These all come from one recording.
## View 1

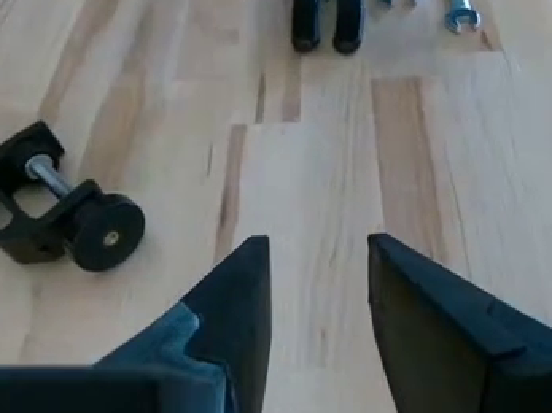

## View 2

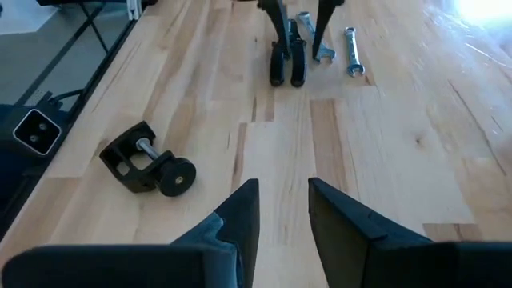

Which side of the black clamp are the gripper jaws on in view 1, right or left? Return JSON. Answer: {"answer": "right"}
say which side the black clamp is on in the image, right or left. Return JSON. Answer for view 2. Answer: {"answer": "left"}
